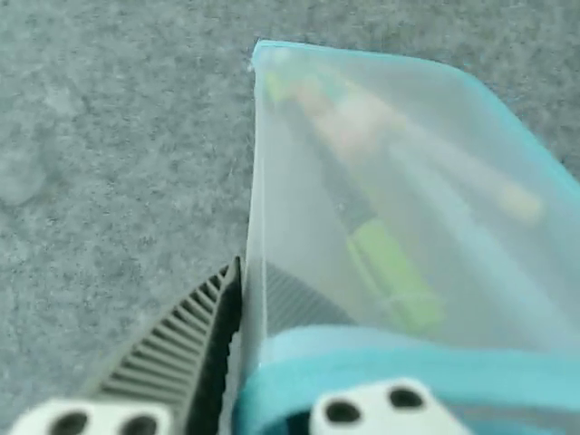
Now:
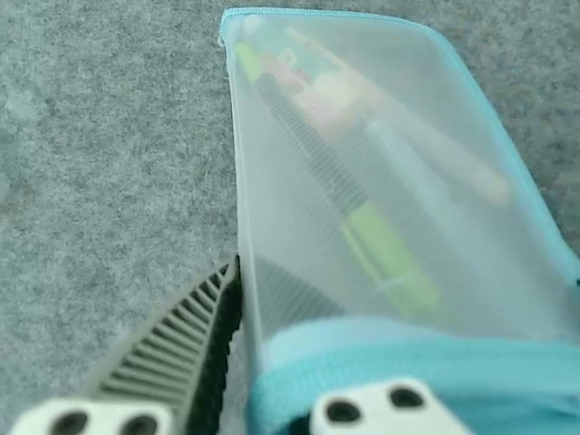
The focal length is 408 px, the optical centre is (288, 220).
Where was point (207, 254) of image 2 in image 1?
[227, 250]
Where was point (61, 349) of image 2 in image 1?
[86, 334]
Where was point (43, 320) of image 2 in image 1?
[71, 305]
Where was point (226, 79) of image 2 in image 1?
[252, 84]
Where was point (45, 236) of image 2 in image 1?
[76, 226]
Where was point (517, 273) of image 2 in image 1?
[524, 279]
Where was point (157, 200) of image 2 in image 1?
[183, 197]
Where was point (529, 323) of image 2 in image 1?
[534, 326]
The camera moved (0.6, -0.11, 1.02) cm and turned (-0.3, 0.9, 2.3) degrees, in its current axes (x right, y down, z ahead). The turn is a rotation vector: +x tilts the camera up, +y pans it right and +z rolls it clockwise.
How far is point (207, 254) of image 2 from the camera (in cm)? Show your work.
In image 1: (227, 250)
Lens distortion: small
Corrected for the turn = (227, 250) rotated by (0.3, -0.9, -2.3) degrees = (222, 250)
Shift in x = 222 − 207 = 15 px
Pixels from centre = 222 − 288 = -66 px
Depth = (focal length × move right − pixels from centre × move ahead) ÷ shift = (408 × 0.6 − (-66) × 1.02) ÷ 15 = (244.8 − (-67.32)) ÷ 15 = 312.12 ÷ 15 = 20.8 cm
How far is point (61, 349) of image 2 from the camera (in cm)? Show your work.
In image 1: (86, 334)
Lens distortion: small
Corrected for the turn = (86, 334) rotated by (0.3, -0.9, -2.3) degrees = (83, 341)
Shift in x = 83 − 61 = 22 px
Pixels from centre = 83 − 288 = -205 px
Depth = (focal length × move right − pixels from centre × move ahead) ÷ shift = (408 × 0.6 − (-205) × 1.02) ÷ 22 = (244.8 − (-209.1)) ÷ 22 = 453.9 ÷ 22 = 20.6 cm
